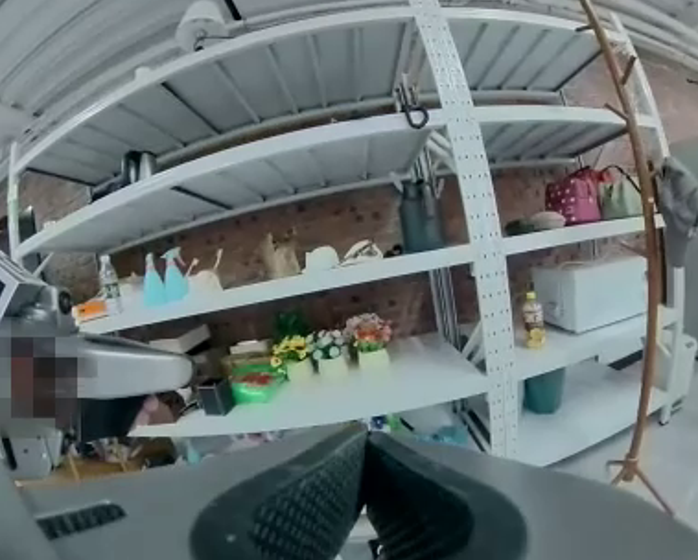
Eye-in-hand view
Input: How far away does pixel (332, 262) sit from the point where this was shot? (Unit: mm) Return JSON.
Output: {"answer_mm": 929}
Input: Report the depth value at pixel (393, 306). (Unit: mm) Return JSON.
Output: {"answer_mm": 1454}
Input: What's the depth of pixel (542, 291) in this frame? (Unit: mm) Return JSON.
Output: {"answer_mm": 1053}
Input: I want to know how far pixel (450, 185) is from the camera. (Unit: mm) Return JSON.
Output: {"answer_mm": 1358}
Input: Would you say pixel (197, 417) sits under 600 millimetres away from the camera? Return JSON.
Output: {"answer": false}
